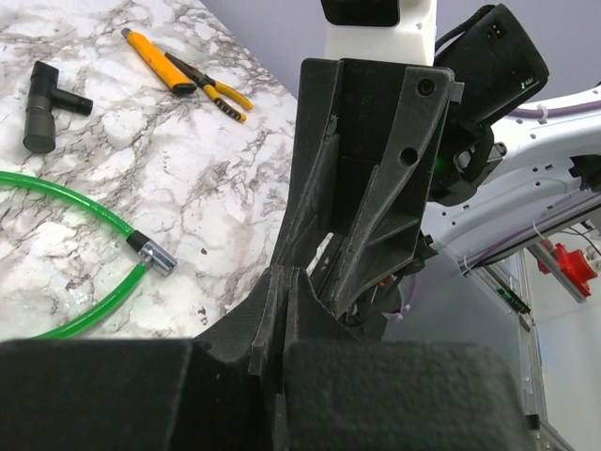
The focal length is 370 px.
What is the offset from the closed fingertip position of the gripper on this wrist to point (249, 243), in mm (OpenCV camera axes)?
(-70, 0, 370)

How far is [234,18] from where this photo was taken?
0.768 meters

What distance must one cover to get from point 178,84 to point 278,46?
0.300 meters

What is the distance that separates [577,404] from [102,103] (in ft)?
3.988

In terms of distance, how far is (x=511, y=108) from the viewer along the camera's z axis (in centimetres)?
26.1

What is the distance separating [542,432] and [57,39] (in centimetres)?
108.3

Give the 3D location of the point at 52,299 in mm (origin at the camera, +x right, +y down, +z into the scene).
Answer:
(-236, 65, 341)

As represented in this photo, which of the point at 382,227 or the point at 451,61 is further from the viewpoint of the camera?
the point at 451,61

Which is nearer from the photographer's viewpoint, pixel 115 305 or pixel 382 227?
pixel 382 227

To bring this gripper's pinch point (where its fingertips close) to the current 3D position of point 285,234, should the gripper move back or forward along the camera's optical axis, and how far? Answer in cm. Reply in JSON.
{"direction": "forward", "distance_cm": 2.3}

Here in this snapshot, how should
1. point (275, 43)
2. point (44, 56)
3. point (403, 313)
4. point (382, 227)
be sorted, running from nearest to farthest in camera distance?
point (382, 227) < point (44, 56) < point (403, 313) < point (275, 43)

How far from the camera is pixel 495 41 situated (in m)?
0.220

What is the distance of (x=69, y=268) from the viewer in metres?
0.362

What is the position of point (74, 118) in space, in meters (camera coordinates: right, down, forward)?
(-0.280, -0.136, 0.446)

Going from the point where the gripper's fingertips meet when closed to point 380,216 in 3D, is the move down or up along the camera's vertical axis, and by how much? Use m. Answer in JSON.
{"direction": "up", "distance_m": 0.025}

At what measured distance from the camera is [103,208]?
0.398 m

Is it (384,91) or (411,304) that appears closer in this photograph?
(384,91)

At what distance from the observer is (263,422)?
0.067 metres

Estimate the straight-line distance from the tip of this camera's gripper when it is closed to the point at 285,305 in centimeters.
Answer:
4.5

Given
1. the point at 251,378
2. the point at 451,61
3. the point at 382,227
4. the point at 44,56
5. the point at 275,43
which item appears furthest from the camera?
the point at 275,43

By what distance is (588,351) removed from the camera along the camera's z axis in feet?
3.702

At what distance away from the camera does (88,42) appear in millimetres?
517

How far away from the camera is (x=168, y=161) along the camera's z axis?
503 millimetres

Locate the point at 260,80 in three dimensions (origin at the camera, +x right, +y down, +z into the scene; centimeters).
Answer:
(-8.7, -30.3, 74.2)

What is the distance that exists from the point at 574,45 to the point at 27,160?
2.677 feet

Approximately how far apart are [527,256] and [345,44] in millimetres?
1348

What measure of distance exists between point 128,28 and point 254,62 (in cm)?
25.6
